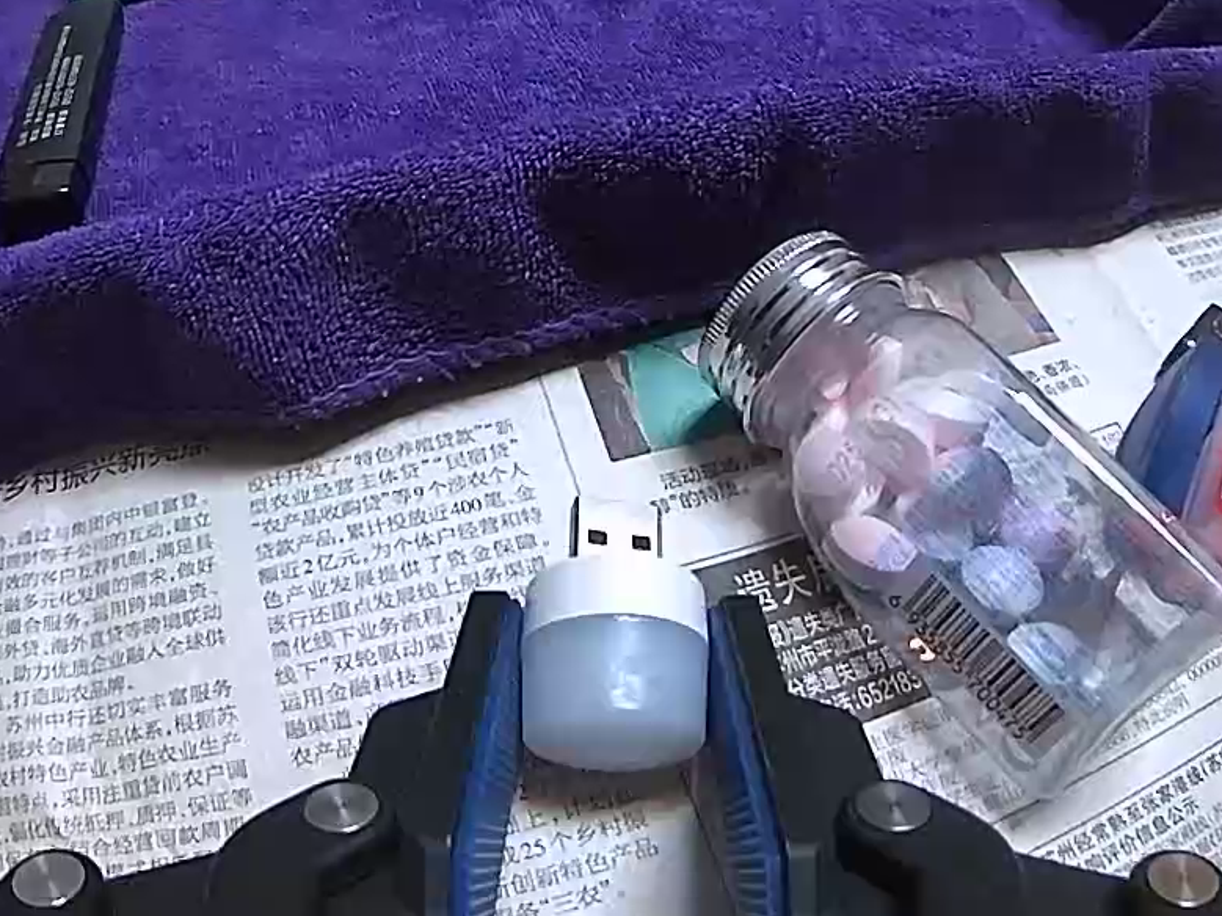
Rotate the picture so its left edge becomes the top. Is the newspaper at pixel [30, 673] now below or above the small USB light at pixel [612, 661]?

Above.

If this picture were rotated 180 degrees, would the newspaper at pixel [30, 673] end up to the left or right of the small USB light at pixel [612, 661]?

Right.

